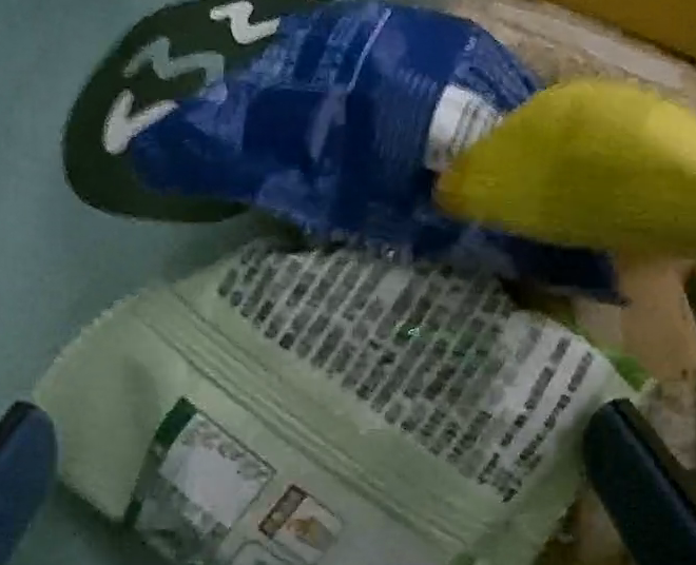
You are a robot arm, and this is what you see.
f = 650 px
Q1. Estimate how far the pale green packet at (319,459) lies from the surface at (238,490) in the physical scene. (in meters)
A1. about 0.015 m

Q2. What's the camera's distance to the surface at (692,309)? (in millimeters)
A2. about 129 mm

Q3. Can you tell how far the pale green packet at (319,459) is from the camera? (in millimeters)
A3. about 109 mm

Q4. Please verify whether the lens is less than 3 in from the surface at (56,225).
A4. no

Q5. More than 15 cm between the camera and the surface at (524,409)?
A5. no

